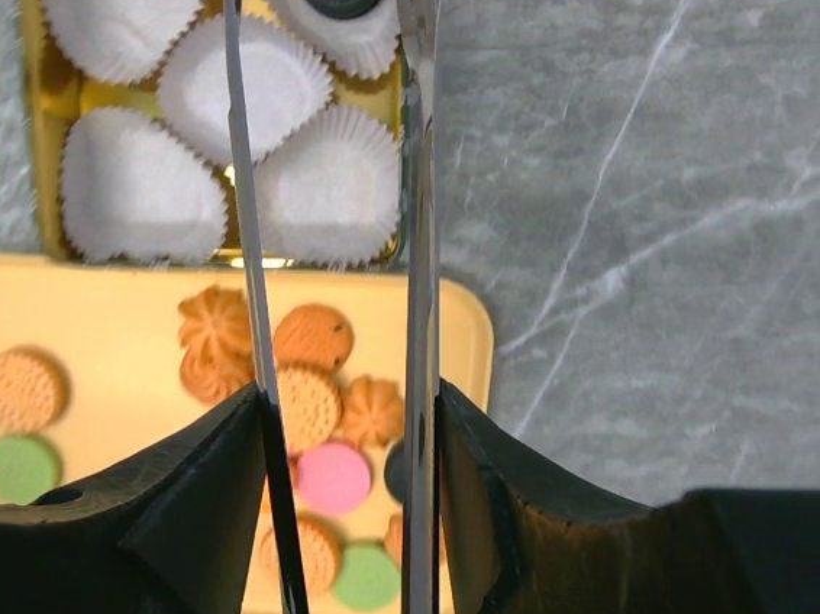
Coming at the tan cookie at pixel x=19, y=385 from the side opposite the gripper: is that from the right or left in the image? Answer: Left
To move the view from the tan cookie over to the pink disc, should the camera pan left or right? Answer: Right
